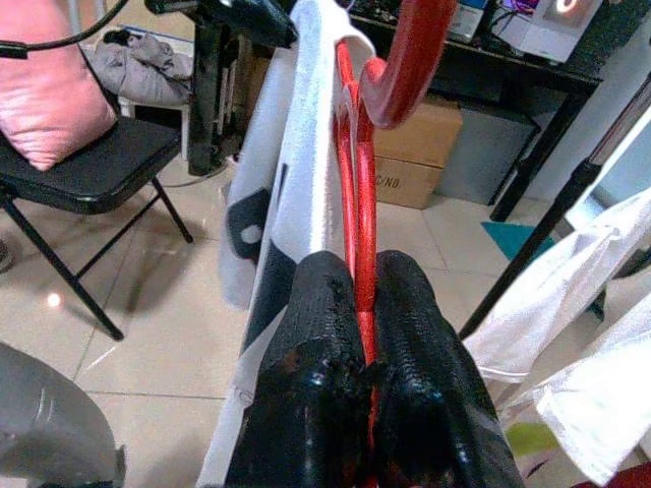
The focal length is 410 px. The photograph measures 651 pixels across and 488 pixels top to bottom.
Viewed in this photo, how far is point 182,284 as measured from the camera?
1.203m

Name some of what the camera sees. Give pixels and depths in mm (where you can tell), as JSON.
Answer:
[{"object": "red hanger", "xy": [407, 50]}, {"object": "pink cushion", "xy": [50, 90], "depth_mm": 866}]

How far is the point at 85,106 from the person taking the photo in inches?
36.53

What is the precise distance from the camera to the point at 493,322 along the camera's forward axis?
53.1 centimetres

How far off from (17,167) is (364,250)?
1018 mm

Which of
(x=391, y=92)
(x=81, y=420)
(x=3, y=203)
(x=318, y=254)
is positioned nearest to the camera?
(x=391, y=92)

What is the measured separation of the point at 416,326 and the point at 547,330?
0.504m

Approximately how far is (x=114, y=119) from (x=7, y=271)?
1.674ft

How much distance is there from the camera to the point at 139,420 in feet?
2.848

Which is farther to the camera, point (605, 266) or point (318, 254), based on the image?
point (605, 266)

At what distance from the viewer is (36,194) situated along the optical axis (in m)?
0.848

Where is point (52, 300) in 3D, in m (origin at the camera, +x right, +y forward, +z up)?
(-0.709, 1.061, -0.162)

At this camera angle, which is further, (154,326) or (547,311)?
(154,326)

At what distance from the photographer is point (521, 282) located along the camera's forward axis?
53.2 cm

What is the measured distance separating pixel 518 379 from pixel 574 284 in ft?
0.459

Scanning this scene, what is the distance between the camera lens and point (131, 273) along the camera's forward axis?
1201 mm

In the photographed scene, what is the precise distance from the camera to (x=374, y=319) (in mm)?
80

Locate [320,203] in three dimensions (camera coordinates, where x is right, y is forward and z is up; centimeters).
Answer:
(-0.1, 12.2, 1.0)
